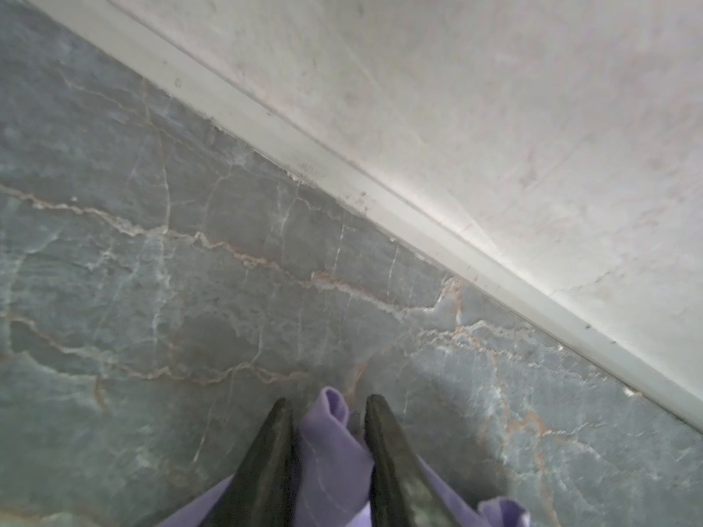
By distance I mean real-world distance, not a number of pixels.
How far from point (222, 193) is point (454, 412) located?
0.403 feet

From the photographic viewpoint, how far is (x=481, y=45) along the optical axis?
0.095 m

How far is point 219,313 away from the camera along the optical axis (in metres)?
0.092

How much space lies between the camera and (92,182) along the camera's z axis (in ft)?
0.264

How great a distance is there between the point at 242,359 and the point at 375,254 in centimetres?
6.2

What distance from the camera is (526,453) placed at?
14.5 centimetres

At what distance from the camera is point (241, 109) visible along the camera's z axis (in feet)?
0.346

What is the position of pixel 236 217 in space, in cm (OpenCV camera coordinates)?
(-4.0, -1.5, 9.8)

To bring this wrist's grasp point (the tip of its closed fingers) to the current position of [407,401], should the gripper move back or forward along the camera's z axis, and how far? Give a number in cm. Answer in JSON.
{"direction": "forward", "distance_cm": 2.4}

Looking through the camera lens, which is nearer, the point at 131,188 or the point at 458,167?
the point at 131,188

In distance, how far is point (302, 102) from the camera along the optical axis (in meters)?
0.116

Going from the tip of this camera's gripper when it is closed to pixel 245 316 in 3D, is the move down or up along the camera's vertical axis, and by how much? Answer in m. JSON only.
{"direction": "up", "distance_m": 0.031}

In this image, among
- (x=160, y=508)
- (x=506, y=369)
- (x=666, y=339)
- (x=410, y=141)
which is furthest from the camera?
(x=666, y=339)

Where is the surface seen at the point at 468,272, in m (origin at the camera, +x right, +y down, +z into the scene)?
(0.055, 0.004, 0.145)

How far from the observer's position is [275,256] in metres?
0.103

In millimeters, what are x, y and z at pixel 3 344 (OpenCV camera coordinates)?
(-87, 19, 68)

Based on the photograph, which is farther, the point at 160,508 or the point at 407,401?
the point at 407,401

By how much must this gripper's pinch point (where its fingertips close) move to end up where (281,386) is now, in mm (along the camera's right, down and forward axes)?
(-15, -9, 2)

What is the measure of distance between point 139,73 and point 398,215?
0.350 feet

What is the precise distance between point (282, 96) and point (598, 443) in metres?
0.225

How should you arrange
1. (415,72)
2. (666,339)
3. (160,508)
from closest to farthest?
(160,508) → (415,72) → (666,339)

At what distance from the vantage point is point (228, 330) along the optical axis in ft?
0.303

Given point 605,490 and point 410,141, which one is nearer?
point 410,141

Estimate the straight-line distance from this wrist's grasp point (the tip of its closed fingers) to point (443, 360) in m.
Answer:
0.060

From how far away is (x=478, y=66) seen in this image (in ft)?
0.327

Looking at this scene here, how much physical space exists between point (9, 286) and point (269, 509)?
0.083 metres
